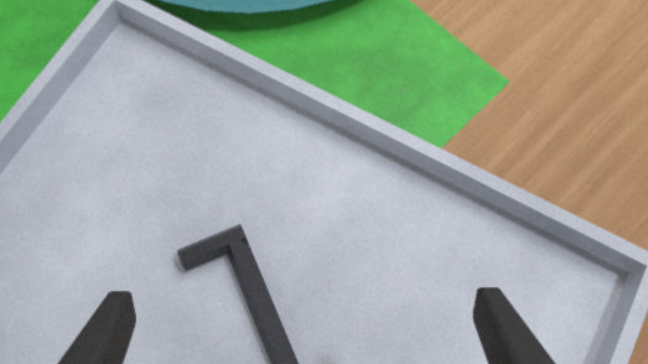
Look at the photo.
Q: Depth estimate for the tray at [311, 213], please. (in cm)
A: ~25.0 centimetres
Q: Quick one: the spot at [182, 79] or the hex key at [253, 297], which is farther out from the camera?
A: the spot at [182, 79]
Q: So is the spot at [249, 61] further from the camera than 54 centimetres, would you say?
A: no
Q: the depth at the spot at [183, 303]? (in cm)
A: ~23.6 centimetres
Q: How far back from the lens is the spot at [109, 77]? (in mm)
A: ~271 millimetres
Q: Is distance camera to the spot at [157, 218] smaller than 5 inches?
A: no
